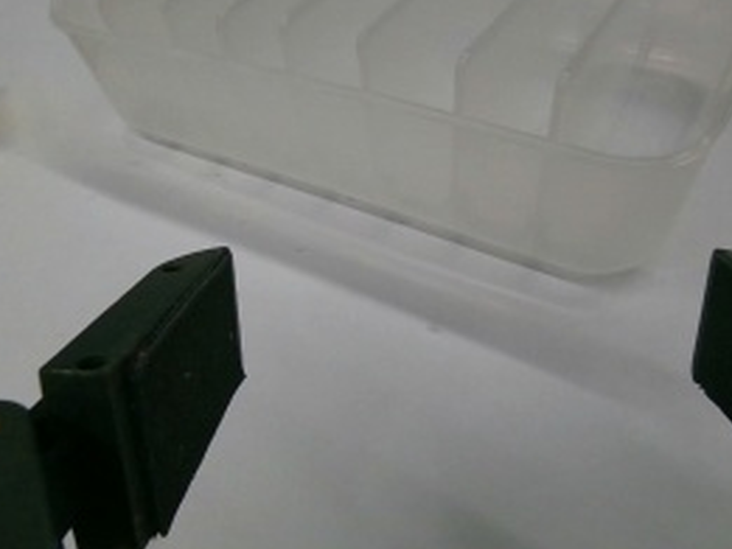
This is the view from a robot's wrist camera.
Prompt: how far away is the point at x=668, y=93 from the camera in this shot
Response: 230 millimeters.

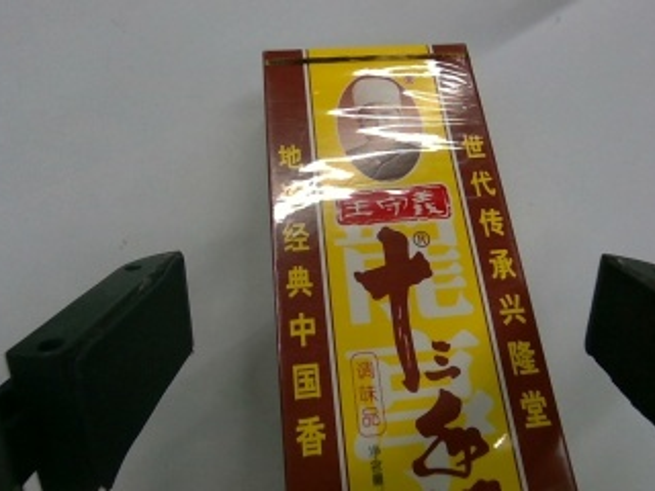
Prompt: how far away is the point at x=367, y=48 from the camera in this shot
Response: 129 millimeters.

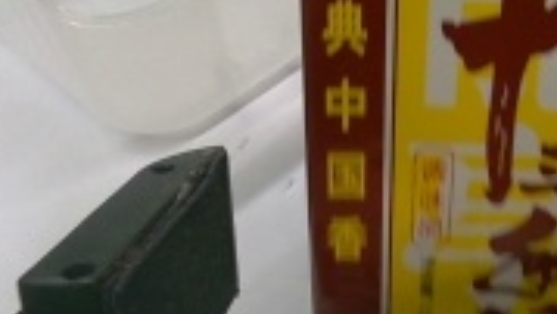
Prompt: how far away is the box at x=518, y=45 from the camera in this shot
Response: 89 millimeters.

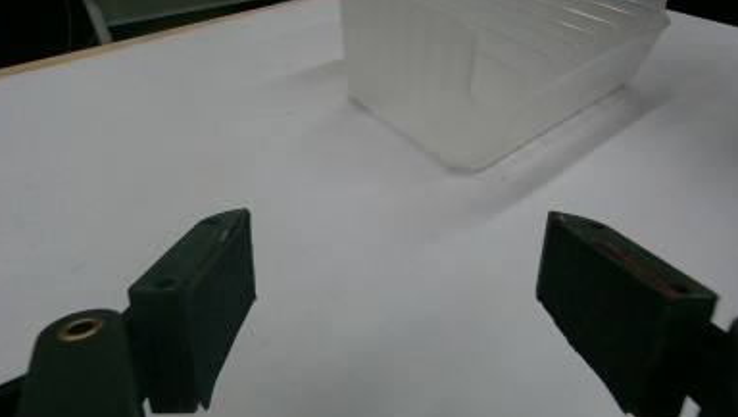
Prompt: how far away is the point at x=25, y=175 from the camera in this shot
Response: 246 millimeters.

